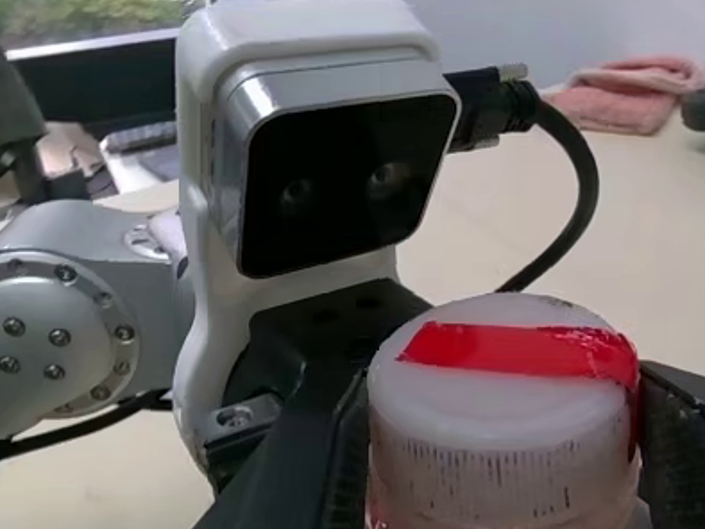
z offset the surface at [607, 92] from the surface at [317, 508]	69 centimetres
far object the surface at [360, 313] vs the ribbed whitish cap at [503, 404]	The surface at [360, 313]
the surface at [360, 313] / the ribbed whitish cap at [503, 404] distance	7 centimetres
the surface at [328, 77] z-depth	12 centimetres
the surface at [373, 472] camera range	10 centimetres
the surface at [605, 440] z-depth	8 centimetres
